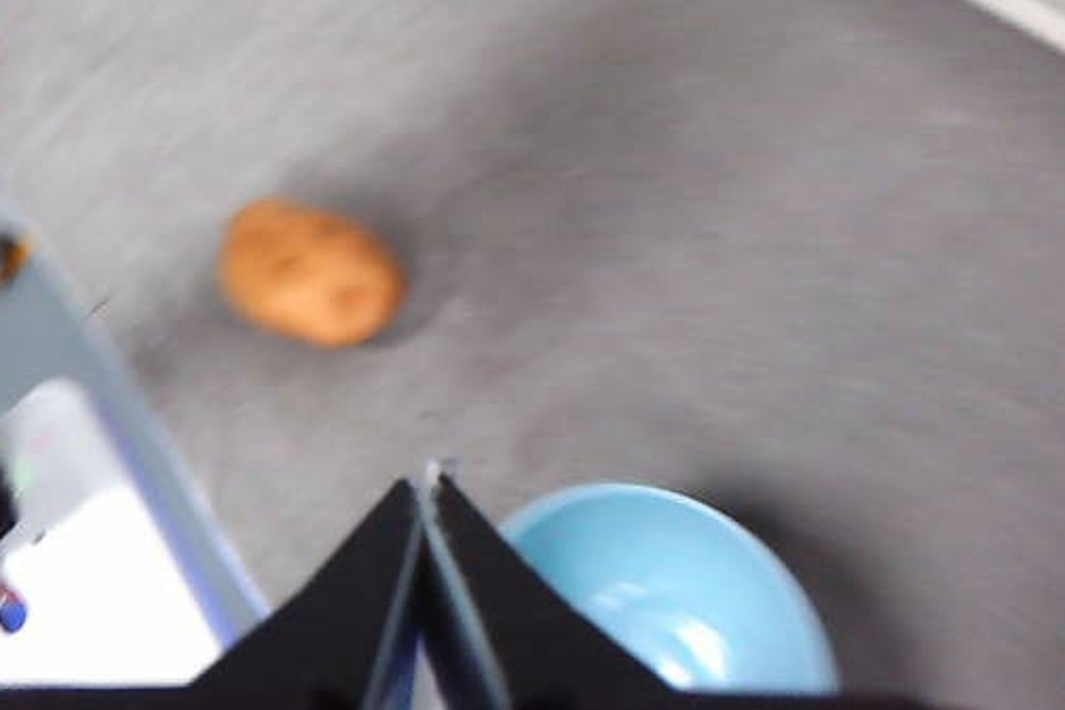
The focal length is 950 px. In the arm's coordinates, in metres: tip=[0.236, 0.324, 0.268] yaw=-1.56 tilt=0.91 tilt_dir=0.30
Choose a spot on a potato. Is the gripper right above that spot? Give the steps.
Potato: pixel (307, 269)
Where the gripper would land: (667, 700)
Offset right in the picture ≈ -0.131 m
Offset up in the picture ≈ 0.174 m
Picture right, in the arm's axes = (cos(yaw), sin(yaw)) = (cos(-1.56), sin(-1.56)) = (0.011, -1.000)
Picture up, in the arm's axes = (-sin(yaw), cos(yaw)) = (1.000, 0.011)
Move = offset right × picture right + offset up × picture up = -0.131 × (0.011, -1.000) + 0.174 × (1.000, 0.011) = (0.173, 0.133) m
Goal = tip + move = (0.236, 0.324) + (0.173, 0.133) = (0.409, 0.457) m
Distance to move = √(0.173² + 0.133²) = 0.218 m
Lined up (within 0.02 m)? 0.218 ≥ 0.02, so no
